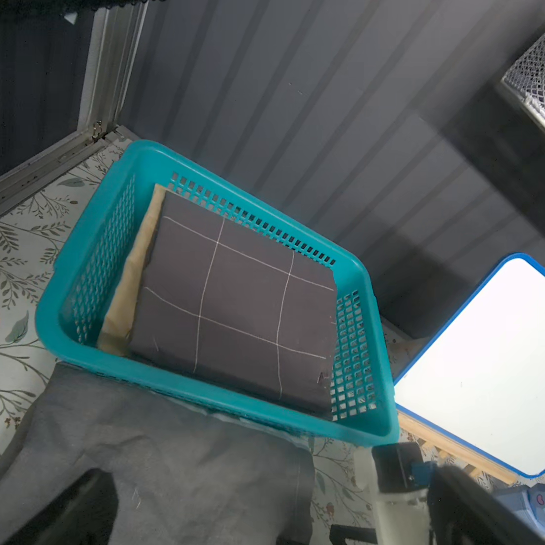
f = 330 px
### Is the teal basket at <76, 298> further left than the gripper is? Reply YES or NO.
YES

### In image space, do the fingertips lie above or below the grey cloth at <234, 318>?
The fingertips appear below the grey cloth at <234, 318> in the image.

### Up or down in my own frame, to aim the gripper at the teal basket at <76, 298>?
It's down in the gripper's frame.

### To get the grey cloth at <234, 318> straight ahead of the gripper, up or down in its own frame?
Move the gripper down.

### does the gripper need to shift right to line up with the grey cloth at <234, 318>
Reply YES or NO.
NO

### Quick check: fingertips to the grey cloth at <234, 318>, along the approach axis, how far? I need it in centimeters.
Looks like 25.5 centimeters.

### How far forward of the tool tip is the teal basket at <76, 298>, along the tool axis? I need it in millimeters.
170 millimeters.

